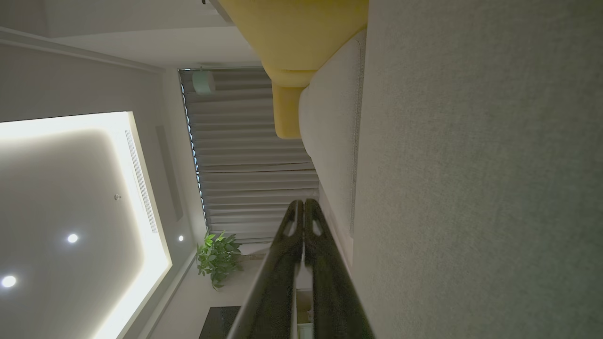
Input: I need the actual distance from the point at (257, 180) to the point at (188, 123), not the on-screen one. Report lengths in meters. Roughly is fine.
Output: My estimate is 1.4 metres.
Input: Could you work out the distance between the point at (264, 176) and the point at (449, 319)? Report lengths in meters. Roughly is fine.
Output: Looks like 3.8 metres.
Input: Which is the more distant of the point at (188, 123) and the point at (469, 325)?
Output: Farther: the point at (188, 123)
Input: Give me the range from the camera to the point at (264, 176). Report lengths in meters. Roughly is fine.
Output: Close to 3.9 metres.
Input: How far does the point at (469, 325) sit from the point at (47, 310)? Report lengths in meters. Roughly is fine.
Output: Best guess: 2.4 metres.
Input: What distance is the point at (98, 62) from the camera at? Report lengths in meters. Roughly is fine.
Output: Around 2.2 metres.
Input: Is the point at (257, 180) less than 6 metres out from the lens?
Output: yes
